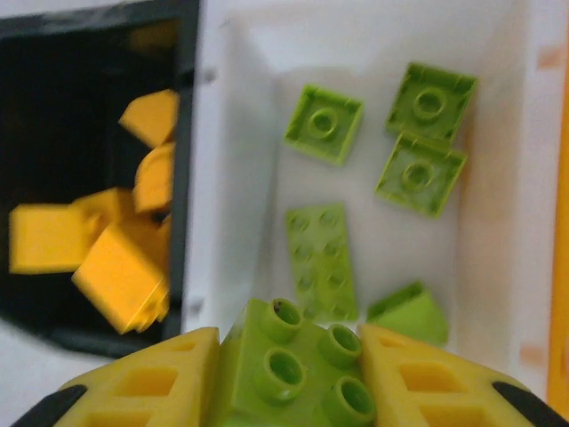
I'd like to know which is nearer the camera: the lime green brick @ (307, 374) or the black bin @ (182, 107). the lime green brick
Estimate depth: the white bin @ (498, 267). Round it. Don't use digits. twelve centimetres
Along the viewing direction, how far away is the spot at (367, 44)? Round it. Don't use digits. fifteen centimetres
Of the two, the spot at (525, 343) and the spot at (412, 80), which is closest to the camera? the spot at (525, 343)
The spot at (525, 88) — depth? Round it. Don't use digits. ten centimetres
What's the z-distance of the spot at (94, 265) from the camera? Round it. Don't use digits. sixteen centimetres
